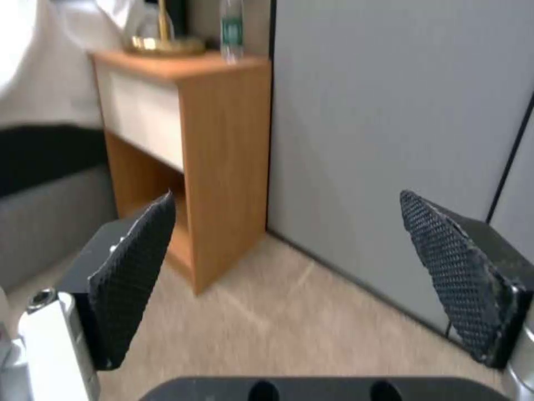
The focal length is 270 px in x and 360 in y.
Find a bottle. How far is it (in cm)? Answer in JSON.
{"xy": [236, 42], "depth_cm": 67.1}
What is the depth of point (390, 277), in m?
0.697
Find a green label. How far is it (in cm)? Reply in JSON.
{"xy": [231, 25], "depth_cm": 65.5}
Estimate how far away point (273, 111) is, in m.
0.778
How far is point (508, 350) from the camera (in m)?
0.071
